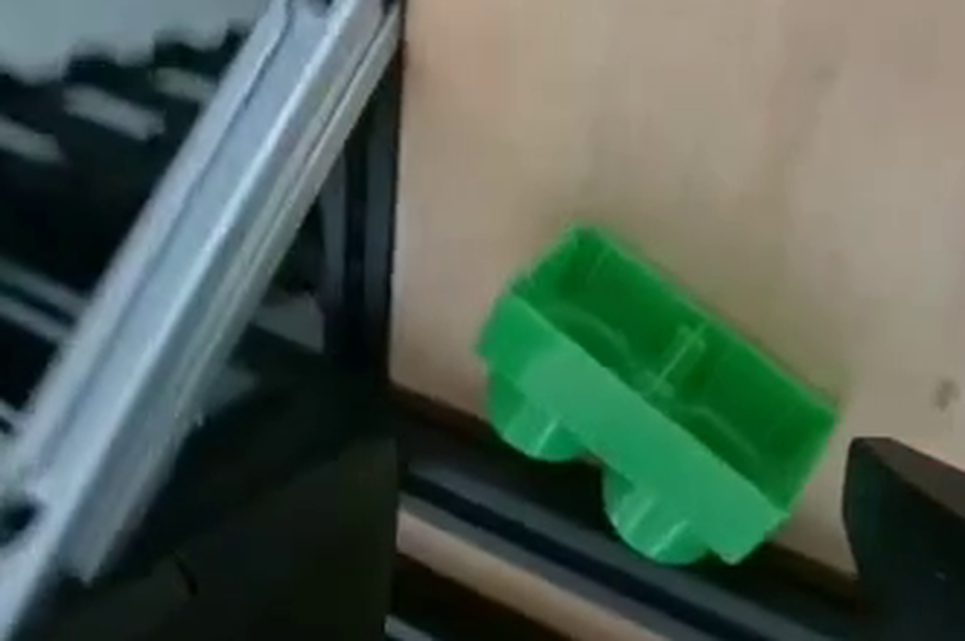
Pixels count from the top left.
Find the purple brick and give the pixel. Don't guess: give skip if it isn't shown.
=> skip
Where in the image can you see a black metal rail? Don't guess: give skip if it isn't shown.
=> (555, 511)
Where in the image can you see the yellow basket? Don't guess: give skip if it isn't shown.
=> skip
